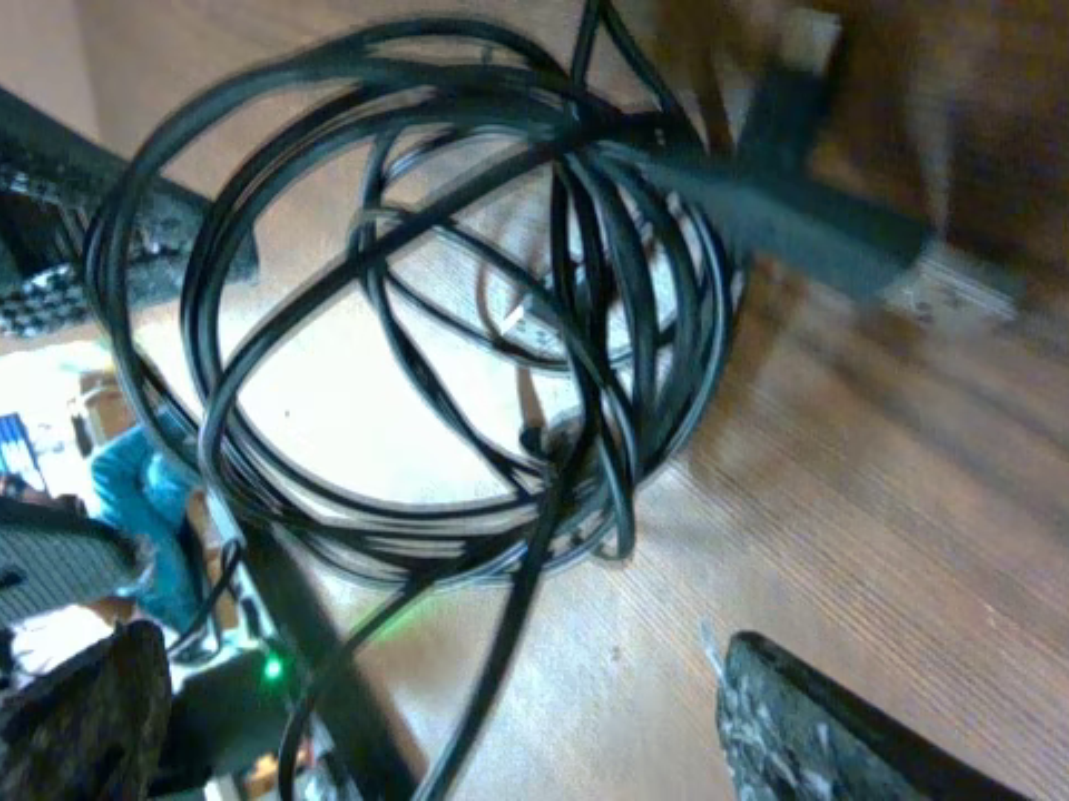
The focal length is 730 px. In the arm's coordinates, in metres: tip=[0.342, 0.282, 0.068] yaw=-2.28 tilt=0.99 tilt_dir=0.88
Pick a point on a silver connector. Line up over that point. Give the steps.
Silver connector: at (958, 292)
Going straight down, the gripper lands at: (802, 490)
Gap right in the picture ≈ 0.015 m
Gap up in the picture ≈ 0.042 m
Picture right, in the arm's axes = (cos(yaw), sin(yaw)) = (cos(-2.28), sin(-2.28)) = (-0.651, -0.759)
Picture up, in the arm's axes = (-sin(yaw), cos(yaw)) = (0.759, -0.651)
Move = gap right · picture right + gap up · picture up = 0.015 · (-0.651, -0.759) + 0.042 · (0.759, -0.651) = (0.022, -0.039) m
New position = tip + move = (0.342, 0.282) + (0.022, -0.039) = (0.364, 0.243) m
Length of the move = √(0.022² + (-0.039)²) = 0.045 m
Already lined up (within 0.02 m)? 0.045 ≥ 0.02, so no
